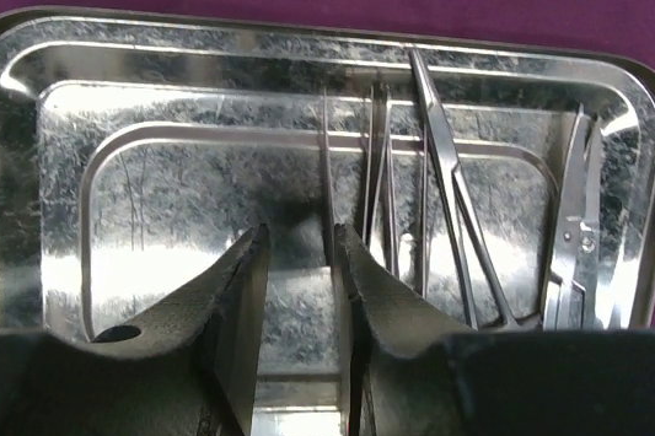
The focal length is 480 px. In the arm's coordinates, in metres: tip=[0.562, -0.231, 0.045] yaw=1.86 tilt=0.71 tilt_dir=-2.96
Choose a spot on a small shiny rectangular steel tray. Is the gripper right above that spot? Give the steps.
Small shiny rectangular steel tray: pixel (117, 144)
Spot straight below the gripper: (298, 211)
Offset right in the image ≈ -0.062 m
Offset up in the image ≈ 0.025 m
Image right, in the arm's axes = (cos(yaw), sin(yaw)) = (cos(1.86), sin(1.86)) = (-0.285, 0.958)
Image up, in the arm's axes = (-sin(yaw), cos(yaw)) = (-0.958, -0.285)
Move = offset right · image right + offset up · image up = -0.062 · (-0.285, 0.958) + 0.025 · (-0.958, -0.285) = (-0.006, -0.067) m
Goal = tip + move = (0.562, -0.231) + (-0.006, -0.067) = (0.556, -0.298) m
Distance to move = √((-0.006)² + (-0.067)²) = 0.067 m
Lined up (within 0.02 m)? 0.067 ≥ 0.02, so no
